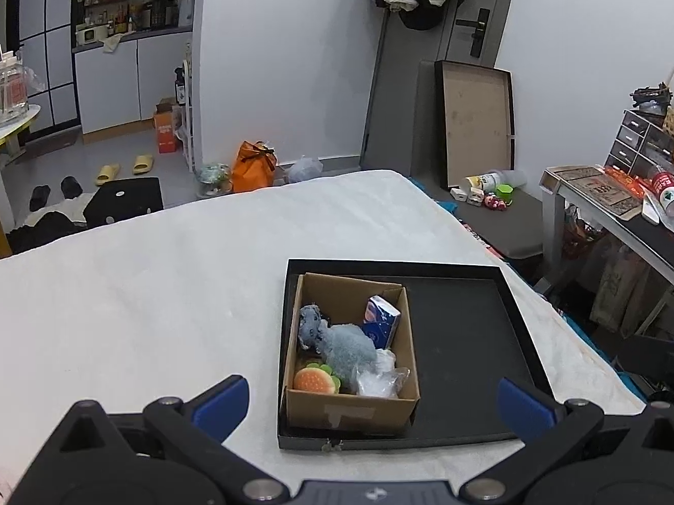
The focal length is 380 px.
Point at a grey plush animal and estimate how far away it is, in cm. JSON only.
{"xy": [346, 349], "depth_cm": 44.7}
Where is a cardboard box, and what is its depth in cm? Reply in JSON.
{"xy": [343, 298], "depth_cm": 53.1}
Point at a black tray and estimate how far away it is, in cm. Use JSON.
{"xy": [470, 335], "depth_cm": 60.0}
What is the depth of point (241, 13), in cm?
117.7
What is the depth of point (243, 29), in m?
1.235
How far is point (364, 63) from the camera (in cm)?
162.1
